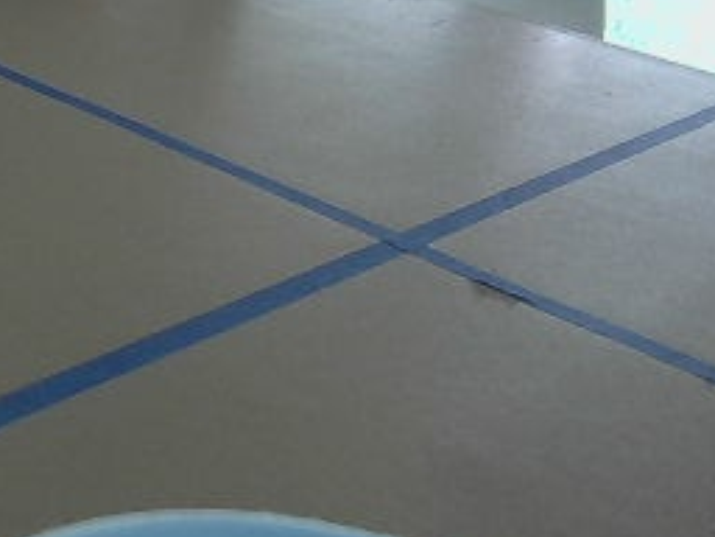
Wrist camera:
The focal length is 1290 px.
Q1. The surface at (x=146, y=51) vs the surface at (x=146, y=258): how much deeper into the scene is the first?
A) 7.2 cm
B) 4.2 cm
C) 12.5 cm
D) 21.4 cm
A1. D)

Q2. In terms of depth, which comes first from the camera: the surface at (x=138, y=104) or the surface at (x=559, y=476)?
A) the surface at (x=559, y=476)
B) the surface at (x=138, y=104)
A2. A)

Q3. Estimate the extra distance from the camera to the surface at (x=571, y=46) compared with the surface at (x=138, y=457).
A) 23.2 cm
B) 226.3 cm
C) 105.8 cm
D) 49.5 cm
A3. D)

